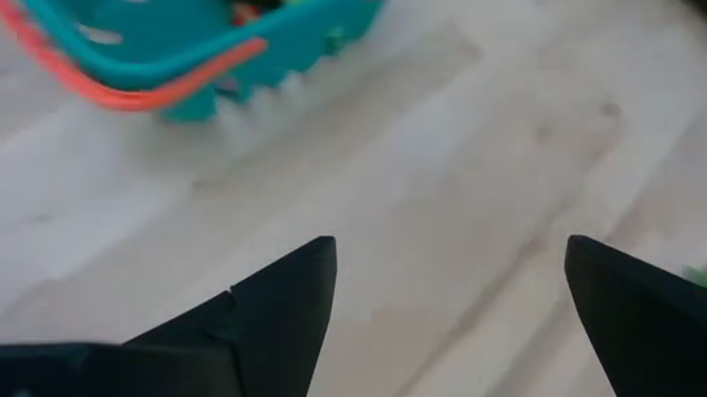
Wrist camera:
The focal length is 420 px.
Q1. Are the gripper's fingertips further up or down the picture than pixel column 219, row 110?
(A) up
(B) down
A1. (B)

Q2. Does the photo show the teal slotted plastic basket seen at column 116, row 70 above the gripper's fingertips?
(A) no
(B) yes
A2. (B)

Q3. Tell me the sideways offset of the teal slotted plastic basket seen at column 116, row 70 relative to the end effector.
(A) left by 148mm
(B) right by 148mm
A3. (A)

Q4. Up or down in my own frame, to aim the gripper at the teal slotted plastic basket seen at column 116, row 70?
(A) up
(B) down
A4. (A)

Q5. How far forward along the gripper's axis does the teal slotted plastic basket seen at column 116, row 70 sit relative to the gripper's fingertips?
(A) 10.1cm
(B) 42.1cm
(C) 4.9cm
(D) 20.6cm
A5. (A)

